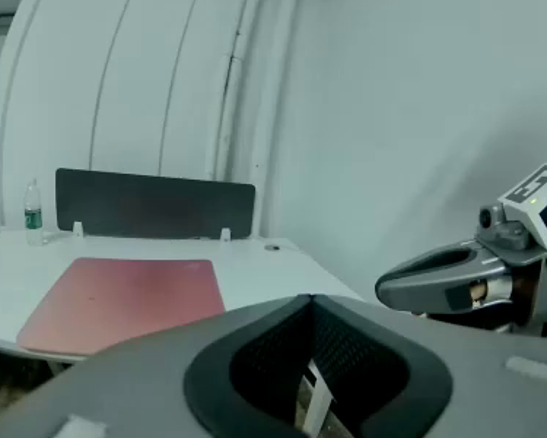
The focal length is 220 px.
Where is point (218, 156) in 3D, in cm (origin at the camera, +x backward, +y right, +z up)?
(-92.8, -24.4, 26.4)

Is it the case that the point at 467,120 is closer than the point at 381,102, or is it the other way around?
the point at 467,120

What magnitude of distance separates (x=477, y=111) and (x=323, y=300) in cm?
62.2

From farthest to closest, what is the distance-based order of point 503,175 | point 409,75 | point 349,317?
1. point 409,75
2. point 503,175
3. point 349,317

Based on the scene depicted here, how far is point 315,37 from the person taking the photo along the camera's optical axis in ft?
3.253

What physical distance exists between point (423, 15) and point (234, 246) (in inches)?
44.78

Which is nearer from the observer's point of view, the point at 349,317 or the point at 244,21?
the point at 349,317

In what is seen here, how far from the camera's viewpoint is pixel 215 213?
0.938 meters

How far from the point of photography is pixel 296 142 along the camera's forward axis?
1.100m

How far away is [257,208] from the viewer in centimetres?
102.3

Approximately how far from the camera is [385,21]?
57.8cm

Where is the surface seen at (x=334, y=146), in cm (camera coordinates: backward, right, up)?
(-86.8, 25.5, 30.5)

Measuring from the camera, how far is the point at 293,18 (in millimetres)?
882

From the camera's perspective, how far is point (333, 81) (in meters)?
0.869

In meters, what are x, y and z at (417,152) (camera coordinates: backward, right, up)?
(-0.533, 0.416, 0.188)

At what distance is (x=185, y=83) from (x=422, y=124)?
949mm

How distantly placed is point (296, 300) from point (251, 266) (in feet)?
2.286

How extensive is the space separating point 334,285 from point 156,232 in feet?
2.346

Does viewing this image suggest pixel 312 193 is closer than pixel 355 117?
No

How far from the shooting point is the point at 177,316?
0.486 m

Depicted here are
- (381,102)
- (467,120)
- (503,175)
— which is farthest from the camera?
(381,102)

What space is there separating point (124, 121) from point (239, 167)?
55.2 centimetres

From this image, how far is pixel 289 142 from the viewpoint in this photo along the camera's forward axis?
3.580ft
